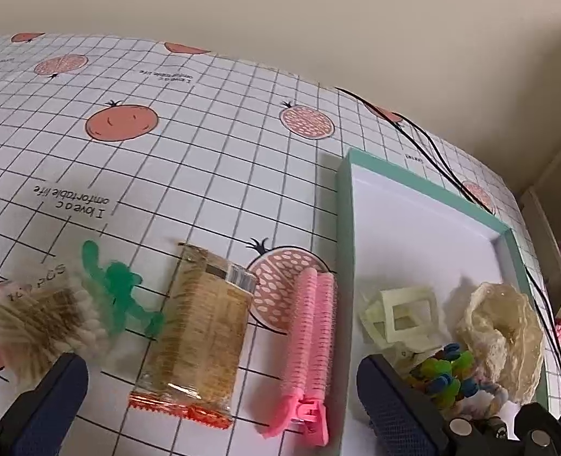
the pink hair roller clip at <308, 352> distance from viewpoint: 174 mm.
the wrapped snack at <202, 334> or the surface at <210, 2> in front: The wrapped snack at <202, 334>.
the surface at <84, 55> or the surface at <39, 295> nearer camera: The surface at <39, 295>.
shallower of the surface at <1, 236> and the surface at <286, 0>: The surface at <1, 236>.
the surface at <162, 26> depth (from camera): 426 mm.
